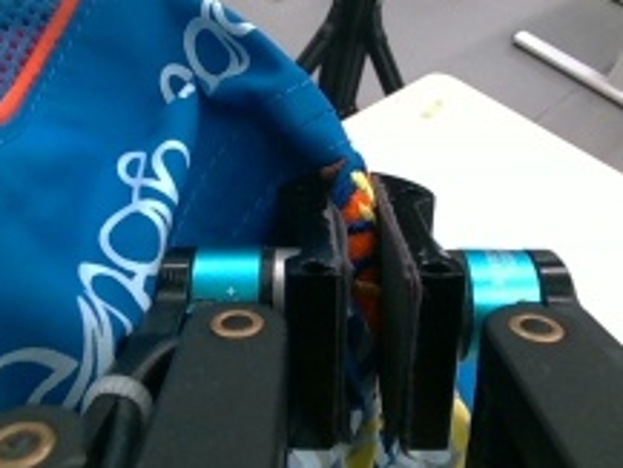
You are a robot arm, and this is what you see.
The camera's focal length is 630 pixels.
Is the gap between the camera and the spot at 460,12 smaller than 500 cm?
Yes
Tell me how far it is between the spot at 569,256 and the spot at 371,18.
Approximately 103 cm.
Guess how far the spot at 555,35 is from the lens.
The camera is 220 cm from the spot at 555,35.
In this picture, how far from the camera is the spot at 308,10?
206 cm or so.
